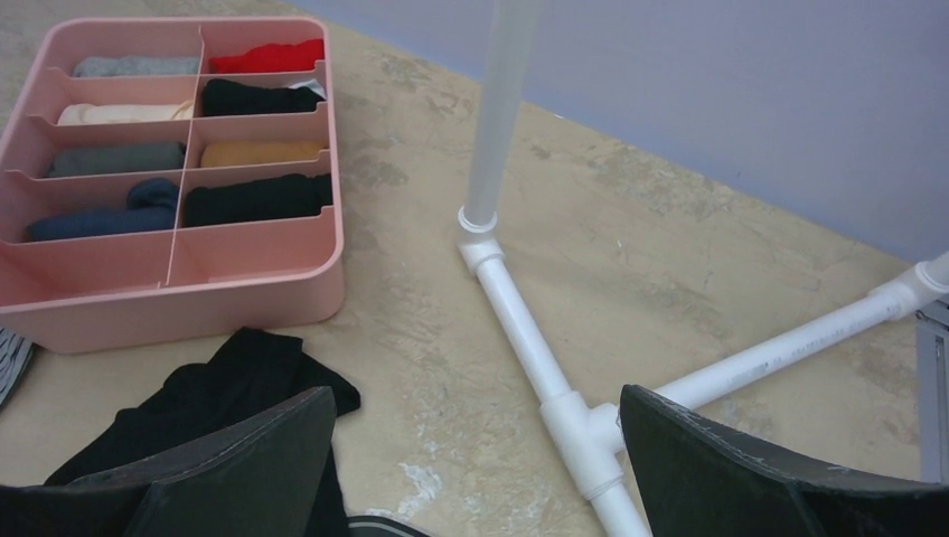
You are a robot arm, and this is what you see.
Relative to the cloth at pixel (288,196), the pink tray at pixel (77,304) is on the left in the image.
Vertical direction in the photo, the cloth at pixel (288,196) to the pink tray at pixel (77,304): down.
